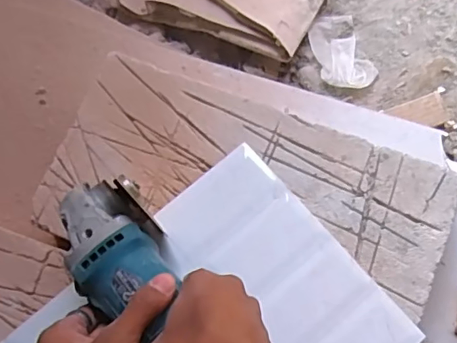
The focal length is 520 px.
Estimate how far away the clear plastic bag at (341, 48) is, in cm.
76.4
